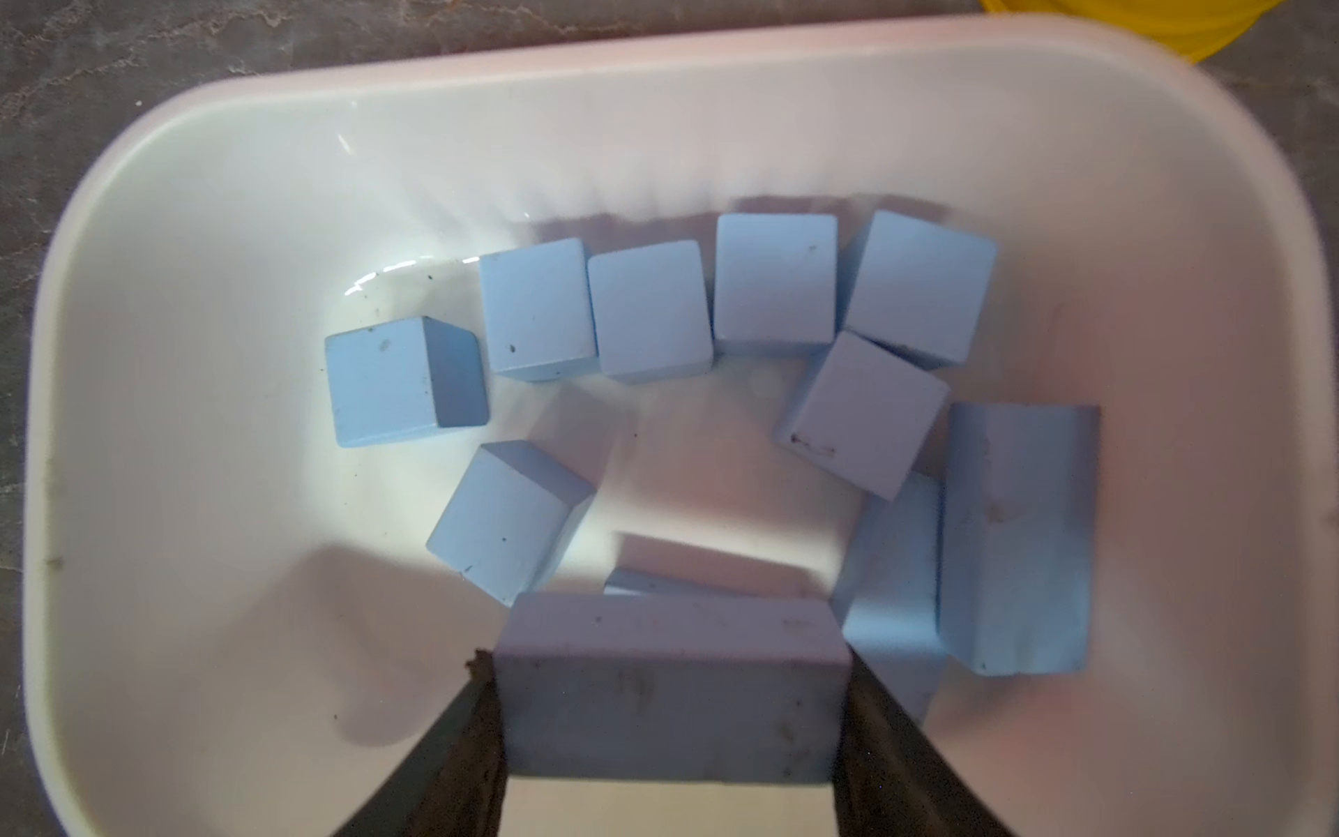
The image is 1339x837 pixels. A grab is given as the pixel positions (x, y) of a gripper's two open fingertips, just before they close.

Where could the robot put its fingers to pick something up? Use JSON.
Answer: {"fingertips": [[403, 470], [460, 307]]}

